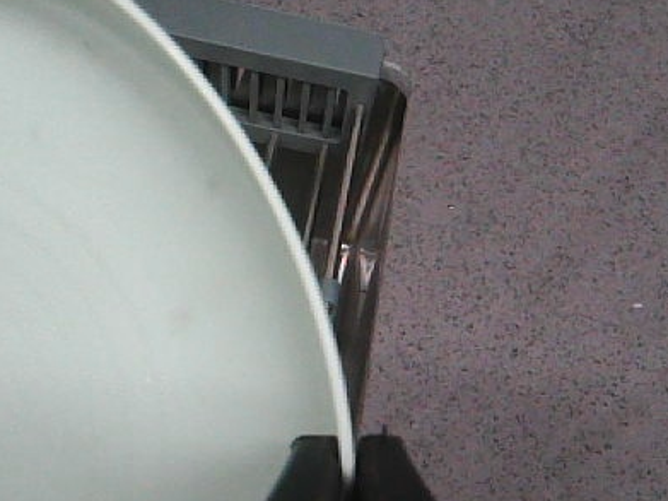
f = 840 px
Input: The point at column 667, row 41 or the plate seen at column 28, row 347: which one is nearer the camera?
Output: the plate seen at column 28, row 347
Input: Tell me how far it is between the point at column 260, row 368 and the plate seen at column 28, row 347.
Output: 4.4 cm
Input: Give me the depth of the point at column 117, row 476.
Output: 15.1 cm
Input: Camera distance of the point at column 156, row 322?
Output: 15.2 cm
